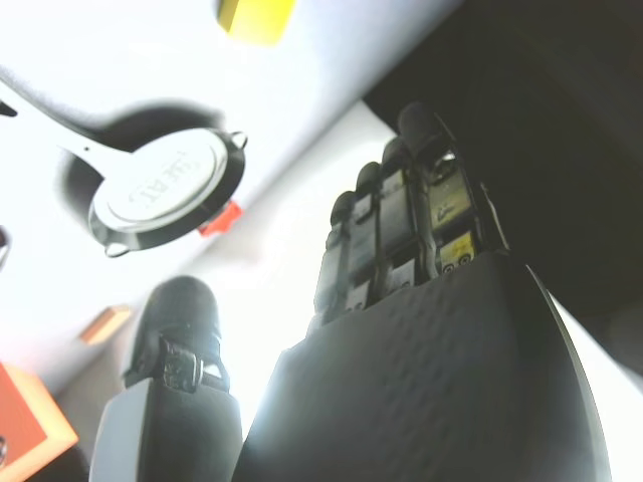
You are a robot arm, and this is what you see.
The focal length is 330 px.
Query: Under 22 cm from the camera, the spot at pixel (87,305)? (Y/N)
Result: N
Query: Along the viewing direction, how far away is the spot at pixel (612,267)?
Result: 49.2 cm
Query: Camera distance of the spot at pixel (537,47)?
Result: 47.9 cm
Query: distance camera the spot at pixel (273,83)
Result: 33.9 cm
